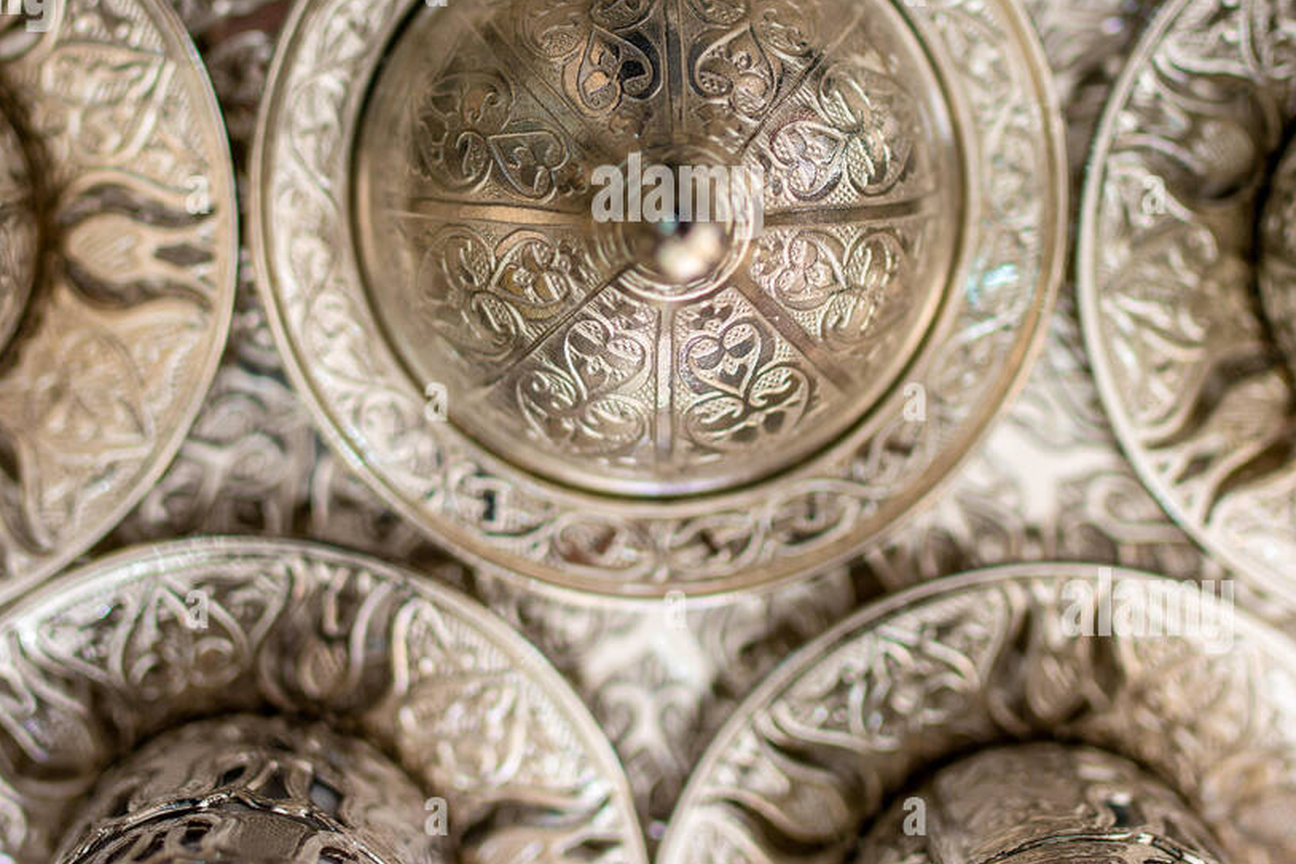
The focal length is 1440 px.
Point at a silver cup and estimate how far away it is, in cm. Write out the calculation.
Pixel: (255, 816)
Edge pixels: (77, 816), (429, 812)
Apparent size = √((429 − 77)² + (816 − 812)²) = 352 px
True size ≈ 4.9 cm
Depth = focal length × true size ÷ apparent size = 1440 × 4.9 ÷ 352 = 20.0 cm
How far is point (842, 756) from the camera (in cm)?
22.7
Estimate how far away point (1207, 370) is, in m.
0.226
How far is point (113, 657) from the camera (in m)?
0.224
